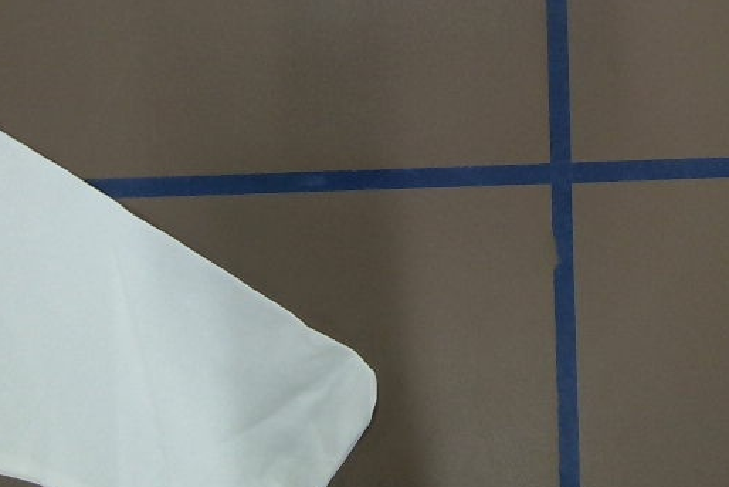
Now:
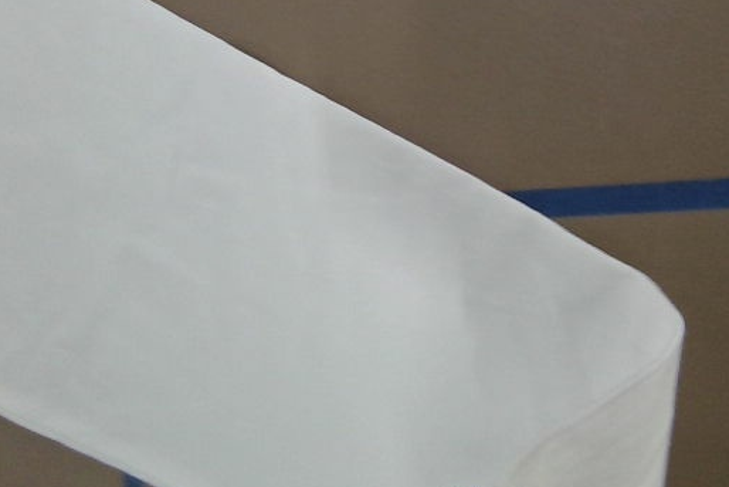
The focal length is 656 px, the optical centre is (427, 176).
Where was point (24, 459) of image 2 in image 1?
out of view
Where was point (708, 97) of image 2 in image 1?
[240, 123]
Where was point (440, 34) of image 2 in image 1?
[69, 71]
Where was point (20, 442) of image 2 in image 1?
out of view
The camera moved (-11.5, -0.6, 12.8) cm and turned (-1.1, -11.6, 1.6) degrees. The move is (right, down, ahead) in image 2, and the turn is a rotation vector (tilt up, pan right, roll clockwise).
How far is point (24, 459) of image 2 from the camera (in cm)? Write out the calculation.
Same point in image 1: out of view, so can't triangulate
Estimated depth ≈ 27.9 cm
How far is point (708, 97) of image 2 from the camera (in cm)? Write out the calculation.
Same point in image 1: (240, 123)
Lens distortion: small
Corrected for the turn = (240, 123) rotated by (1.1, 11.6, -1.6) degrees = (376, 116)
Shift in x = 376 - 708 = -332 px
Pixels from centre = 376 - 427 = -51 px
Depth = (focal length * move right - pixels from centre * move ahead) / shift = (656 * (-11.5) - (-51) * 12.8) / (-332) = (-7544 - (-652.8)) / (-332) = -6891.2 / (-332) = 20.8 cm
